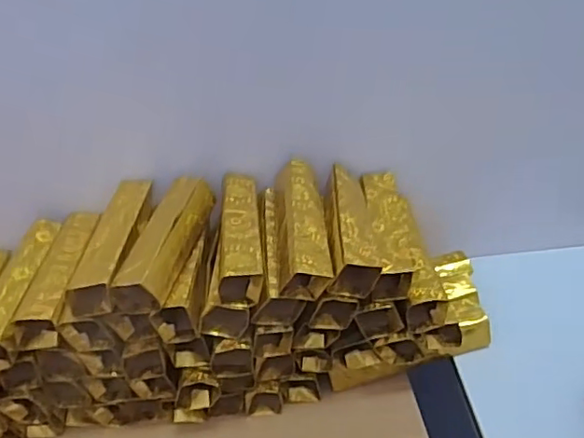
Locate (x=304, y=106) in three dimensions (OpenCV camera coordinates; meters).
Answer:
(0.026, -0.229, 1.183)

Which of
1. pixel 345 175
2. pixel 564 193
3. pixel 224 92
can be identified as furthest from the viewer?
pixel 224 92

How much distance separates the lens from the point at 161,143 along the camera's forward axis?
1147 mm

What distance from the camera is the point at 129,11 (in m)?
1.049

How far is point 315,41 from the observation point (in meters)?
1.147

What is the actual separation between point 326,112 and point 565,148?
0.458m

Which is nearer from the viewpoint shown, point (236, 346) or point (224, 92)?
point (236, 346)

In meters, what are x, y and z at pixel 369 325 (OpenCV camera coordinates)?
(0.058, 0.080, 0.434)

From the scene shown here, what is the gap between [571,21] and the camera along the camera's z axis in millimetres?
892

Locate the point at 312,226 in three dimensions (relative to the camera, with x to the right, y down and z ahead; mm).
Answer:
(15, 6, 426)

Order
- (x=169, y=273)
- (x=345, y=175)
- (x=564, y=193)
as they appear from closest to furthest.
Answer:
(x=169, y=273) < (x=345, y=175) < (x=564, y=193)

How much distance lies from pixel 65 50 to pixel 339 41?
50.3 cm

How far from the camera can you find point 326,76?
1159 mm

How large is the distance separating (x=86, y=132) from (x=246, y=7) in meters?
0.388

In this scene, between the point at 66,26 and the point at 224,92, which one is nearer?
the point at 66,26

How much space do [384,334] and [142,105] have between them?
82.8cm

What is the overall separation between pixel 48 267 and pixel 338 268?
219 millimetres

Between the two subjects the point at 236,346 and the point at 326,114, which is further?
the point at 326,114

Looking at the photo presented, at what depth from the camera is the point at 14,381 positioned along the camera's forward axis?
0.421 meters

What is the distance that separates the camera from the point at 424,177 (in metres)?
1.123

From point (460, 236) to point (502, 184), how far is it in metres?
0.127

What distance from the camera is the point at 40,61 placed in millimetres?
968

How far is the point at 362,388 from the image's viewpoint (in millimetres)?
467
